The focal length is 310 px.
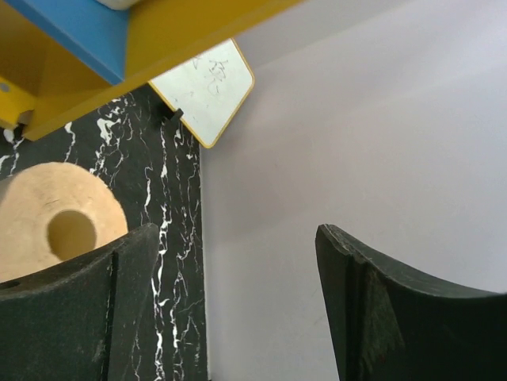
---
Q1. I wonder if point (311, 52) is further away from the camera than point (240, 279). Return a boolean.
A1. True

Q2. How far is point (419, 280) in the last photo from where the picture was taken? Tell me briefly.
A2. Point (419, 280) in the last photo sits about 7.8 centimeters away.

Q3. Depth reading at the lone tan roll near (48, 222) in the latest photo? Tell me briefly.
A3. Depth: 21.3 centimeters.

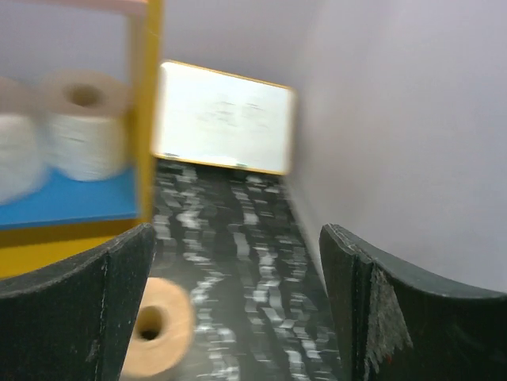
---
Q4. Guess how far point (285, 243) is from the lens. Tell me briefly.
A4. Estimated at 62.7 centimeters.

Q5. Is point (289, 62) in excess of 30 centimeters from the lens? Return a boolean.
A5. True

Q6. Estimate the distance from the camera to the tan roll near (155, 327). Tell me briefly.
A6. That's 39.0 centimeters.

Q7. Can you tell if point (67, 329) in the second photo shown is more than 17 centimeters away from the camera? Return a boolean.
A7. False

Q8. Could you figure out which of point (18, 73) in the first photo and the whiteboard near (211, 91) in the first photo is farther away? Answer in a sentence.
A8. The whiteboard near (211, 91) in the first photo sits farther back.

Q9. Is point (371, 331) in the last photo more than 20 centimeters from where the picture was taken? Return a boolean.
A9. False

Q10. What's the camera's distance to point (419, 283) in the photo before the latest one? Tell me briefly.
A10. Its depth is about 7.4 centimeters.

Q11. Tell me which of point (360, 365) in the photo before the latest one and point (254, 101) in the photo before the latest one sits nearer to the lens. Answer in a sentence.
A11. The nearer one is point (360, 365) in the photo before the latest one.

